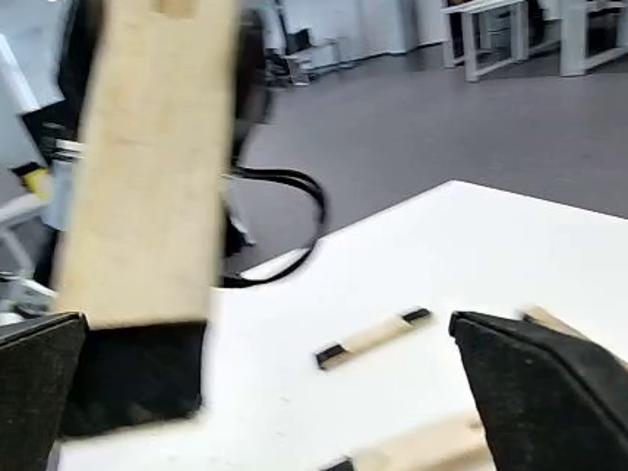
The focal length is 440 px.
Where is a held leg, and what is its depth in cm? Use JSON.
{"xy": [152, 111], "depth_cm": 15.7}
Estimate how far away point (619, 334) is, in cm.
38.9
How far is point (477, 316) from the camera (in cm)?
8.9
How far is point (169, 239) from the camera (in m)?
0.140
